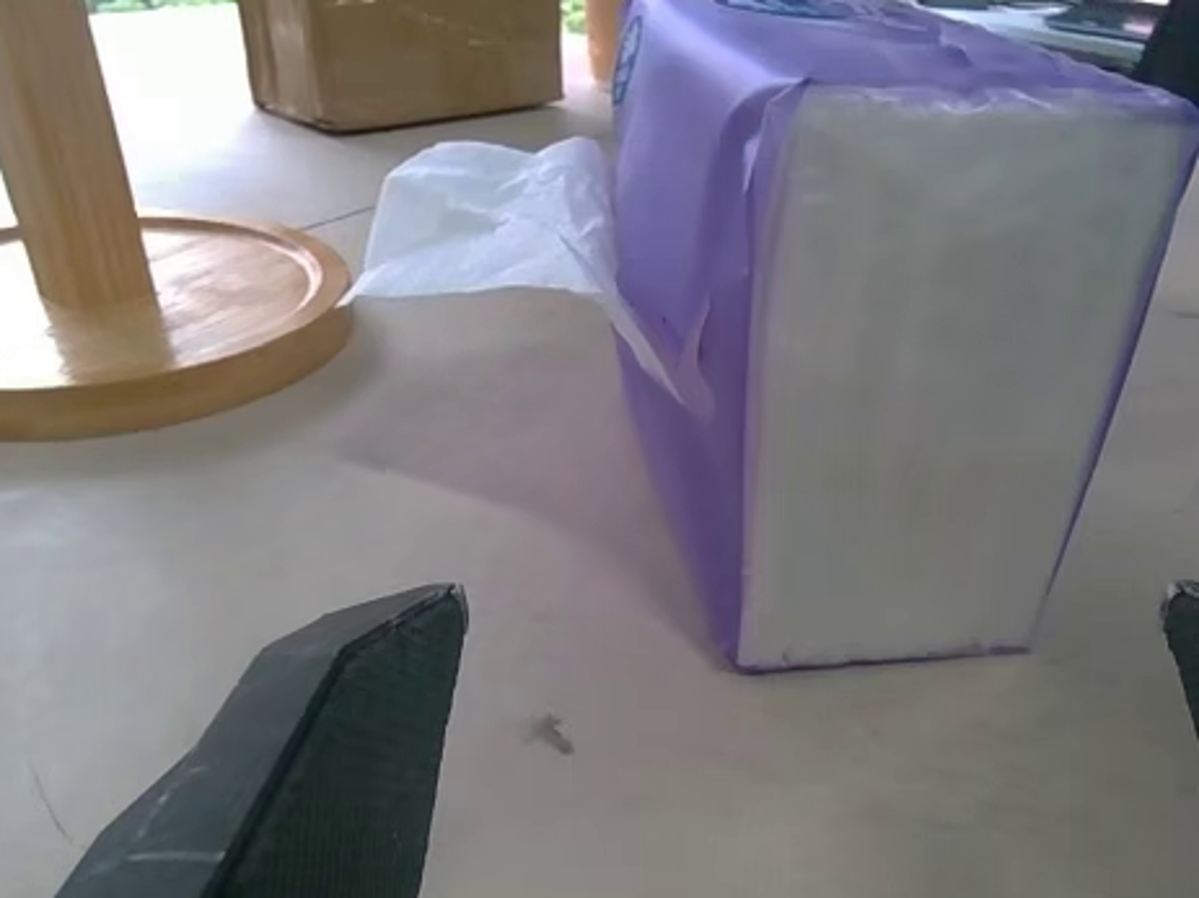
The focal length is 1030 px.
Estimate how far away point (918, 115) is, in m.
0.127
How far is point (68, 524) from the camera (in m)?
0.191
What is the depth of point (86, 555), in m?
0.183
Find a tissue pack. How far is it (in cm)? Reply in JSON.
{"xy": [892, 216], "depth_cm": 13.4}
